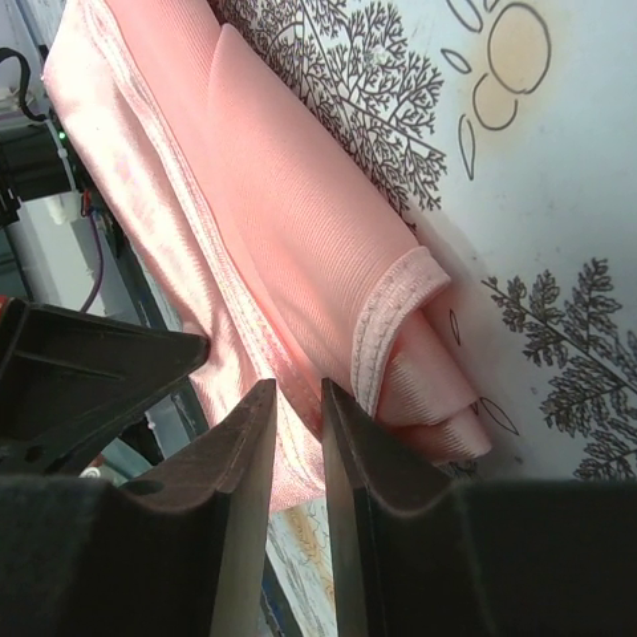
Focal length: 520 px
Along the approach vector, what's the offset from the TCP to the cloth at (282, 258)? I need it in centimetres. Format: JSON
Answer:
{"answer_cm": 1.7}
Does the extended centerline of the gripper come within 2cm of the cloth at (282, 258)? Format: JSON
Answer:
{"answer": false}
